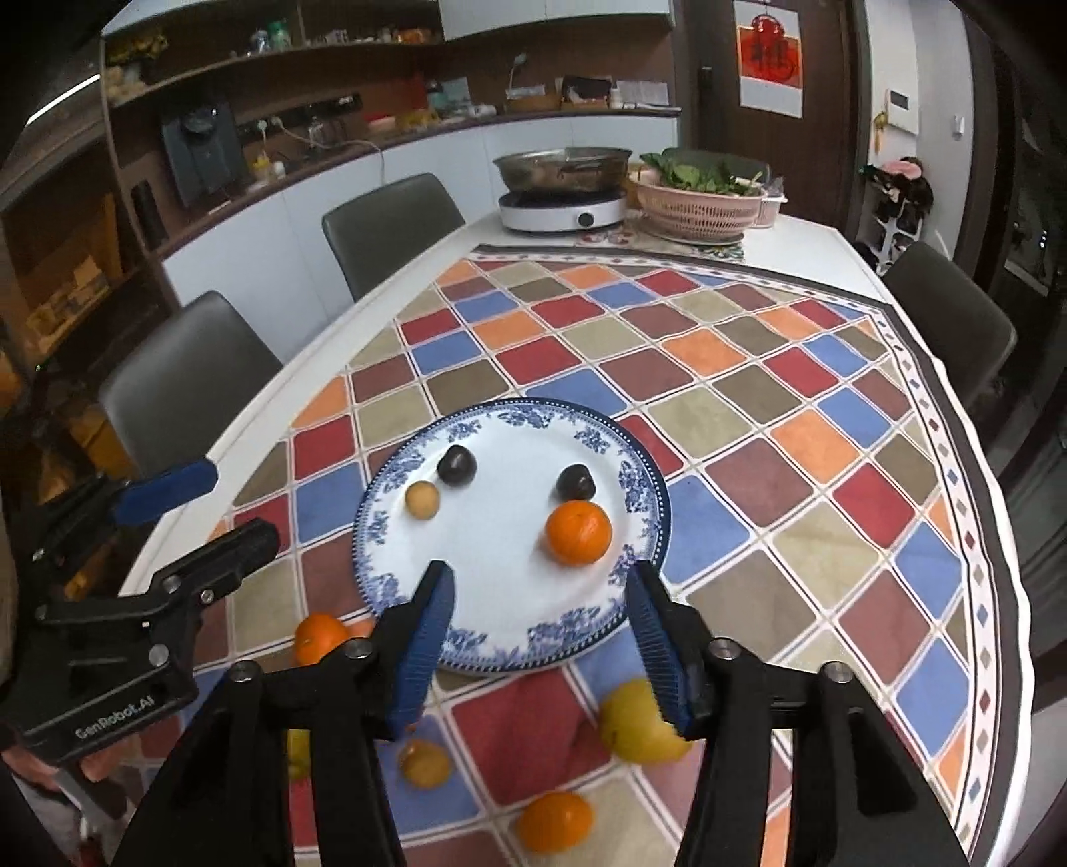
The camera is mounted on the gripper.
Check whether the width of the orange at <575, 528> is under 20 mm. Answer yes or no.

No

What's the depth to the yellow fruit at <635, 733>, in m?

Somewhere near 0.147 m.

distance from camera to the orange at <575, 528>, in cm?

The camera is 23.2 cm from the orange at <575, 528>.

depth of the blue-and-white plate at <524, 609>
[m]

0.232 m, roughly.

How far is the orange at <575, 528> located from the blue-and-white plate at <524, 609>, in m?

My estimate is 0.058 m.

